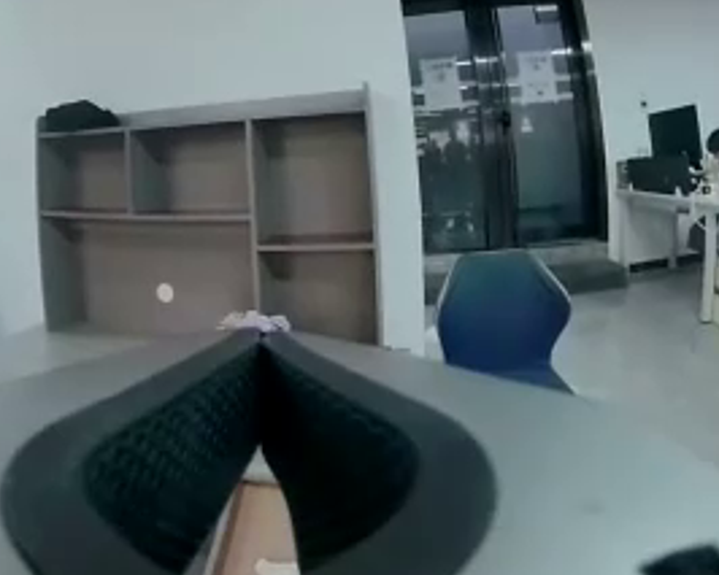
Compute the depth of the spot at pixel (309, 211) in camera coordinates. Report lengths in centimetres.
94.7 centimetres

Compute the depth of the spot at pixel (22, 252) in camera coordinates. Report lengths in centimetres.
103.4 centimetres

Compute the depth of the spot at pixel (393, 247) in camera coordinates. Report lengths in centimetres.
95.2 centimetres

